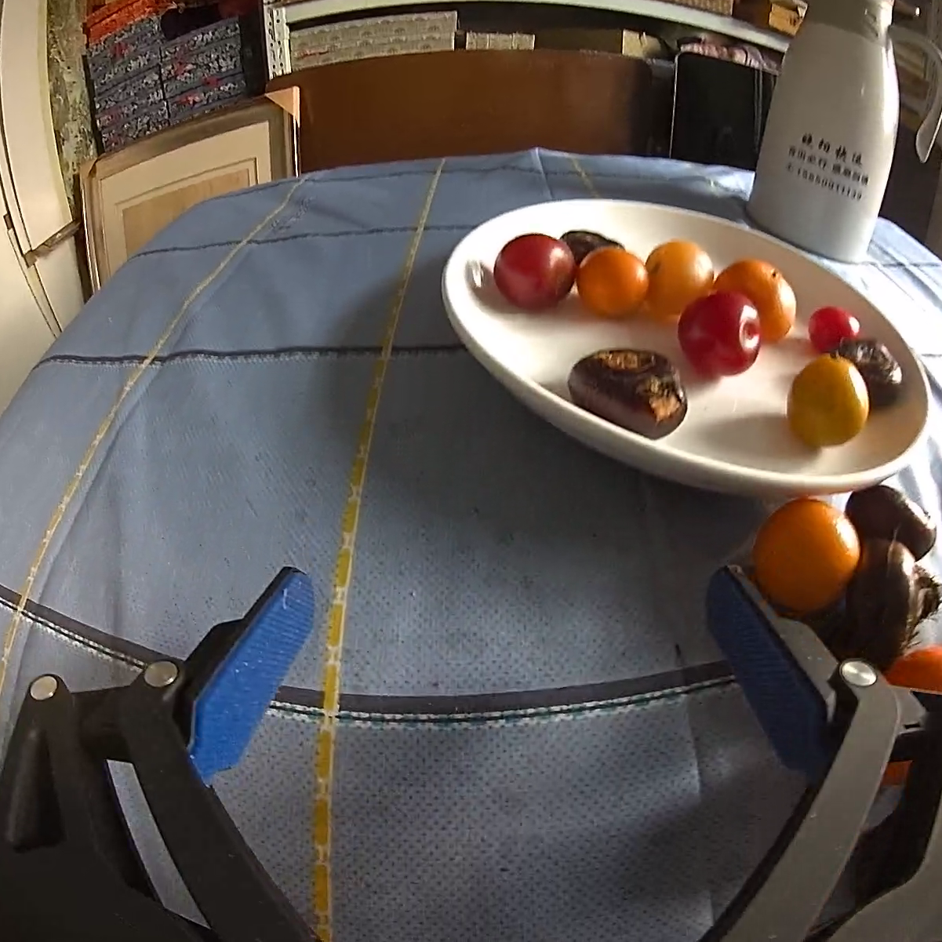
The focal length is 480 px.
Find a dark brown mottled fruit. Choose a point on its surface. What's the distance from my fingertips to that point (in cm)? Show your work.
Where the fingertips would meet: at (508, 564), depth ≈ 13.1 cm
Dark brown mottled fruit: at (631, 387), depth ≈ 16.3 cm
Forward = object depth - fingertip depth = 16.3 - 13.1 = 3.2 cm
Right of the fingertips ≈ 4.3 cm
Down from the fingertips ≈ -5.2 cm
Straight-line distance = √(forward² + right² + down²) = √(3.2² + 4.3² + (-5.2)²) = 7.5 cm
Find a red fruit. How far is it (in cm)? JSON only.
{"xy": [718, 327], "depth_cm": 18.7}
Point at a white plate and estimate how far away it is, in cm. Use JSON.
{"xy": [732, 444], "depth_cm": 18.0}
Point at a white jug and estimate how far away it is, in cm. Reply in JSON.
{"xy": [827, 147], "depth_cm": 30.2}
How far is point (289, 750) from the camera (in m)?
0.11
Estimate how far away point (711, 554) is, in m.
0.15
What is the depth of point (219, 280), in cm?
29.2
